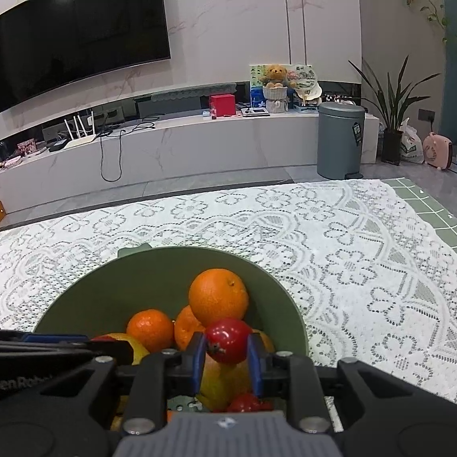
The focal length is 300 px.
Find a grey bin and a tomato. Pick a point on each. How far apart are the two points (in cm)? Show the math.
Grey bin: pixel (341, 123), depth ≈ 129.6 cm
Tomato: pixel (226, 335), depth ≈ 14.1 cm
Offset in the image plane ≈ 94.9 cm
Depth offset = 129.6 - 14.1 = 115.5 cm
Distance = sqrt(offset in the image plane^2 + depth offset^2) = sqrt(94.9^2 + 115.5^2) = 149.5 cm
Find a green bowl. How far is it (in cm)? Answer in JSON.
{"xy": [146, 278], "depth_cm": 26.2}
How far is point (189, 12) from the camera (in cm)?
124.4
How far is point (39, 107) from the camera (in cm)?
147.1
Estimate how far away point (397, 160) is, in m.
1.656
